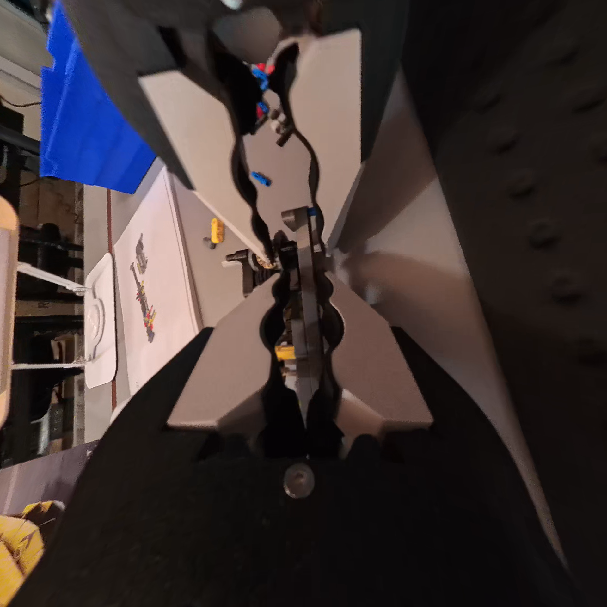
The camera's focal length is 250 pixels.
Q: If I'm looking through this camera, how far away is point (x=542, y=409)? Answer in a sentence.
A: In camera coordinates, point (x=542, y=409) has a depth of 9.6 cm.
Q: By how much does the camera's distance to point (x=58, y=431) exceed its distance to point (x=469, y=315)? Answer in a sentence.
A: The depth of point (x=58, y=431) exceeds that of point (x=469, y=315) by 279.4 cm.
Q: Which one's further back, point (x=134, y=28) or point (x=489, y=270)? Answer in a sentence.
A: Depth comparison of point (x=134, y=28) and point (x=489, y=270): the farther is point (x=489, y=270).
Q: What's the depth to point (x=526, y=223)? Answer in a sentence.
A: The depth at point (x=526, y=223) is 9.9 cm.
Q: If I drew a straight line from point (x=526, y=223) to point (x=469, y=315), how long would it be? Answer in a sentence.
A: The Euclidean distance from point (x=526, y=223) to point (x=469, y=315) measures 4.6 cm.
